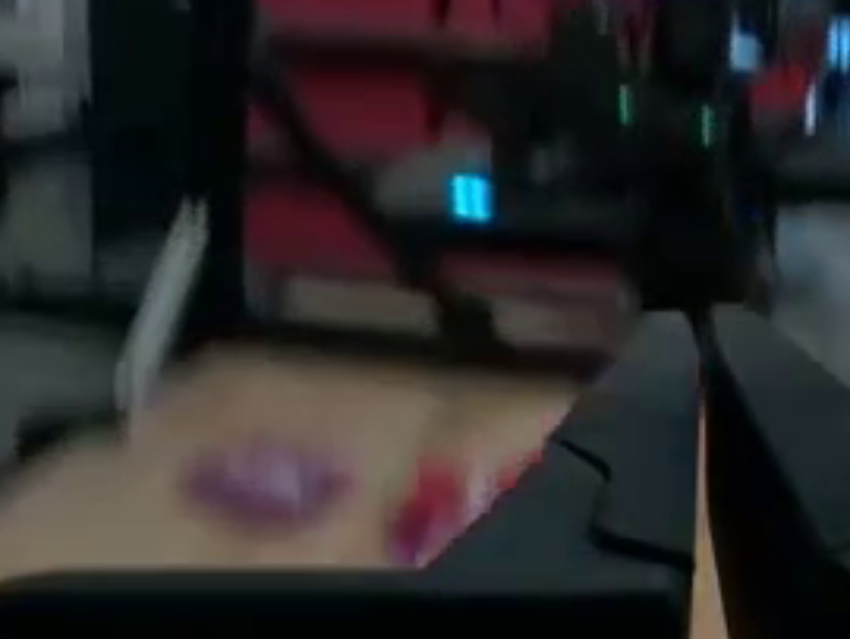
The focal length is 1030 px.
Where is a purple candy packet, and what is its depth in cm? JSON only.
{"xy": [262, 483], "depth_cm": 57.5}
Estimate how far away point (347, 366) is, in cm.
78.9
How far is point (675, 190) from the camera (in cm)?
71.7
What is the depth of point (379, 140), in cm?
293.4
